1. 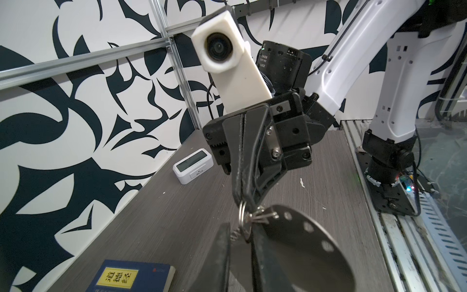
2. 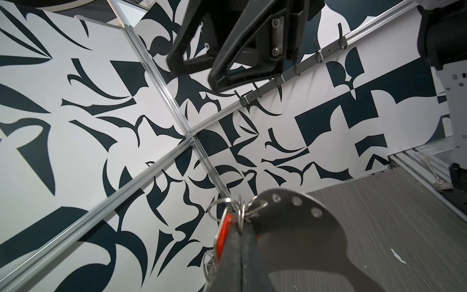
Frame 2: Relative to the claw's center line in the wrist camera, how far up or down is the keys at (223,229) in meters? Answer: 0.009m up.
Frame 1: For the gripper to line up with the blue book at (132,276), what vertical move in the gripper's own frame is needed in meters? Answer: 0.322m down.
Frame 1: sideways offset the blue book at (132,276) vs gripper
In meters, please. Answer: 0.233m to the left.
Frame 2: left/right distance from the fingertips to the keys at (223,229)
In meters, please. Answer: 0.008m to the left.
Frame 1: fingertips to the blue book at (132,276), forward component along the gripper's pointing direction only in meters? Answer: 0.134m.
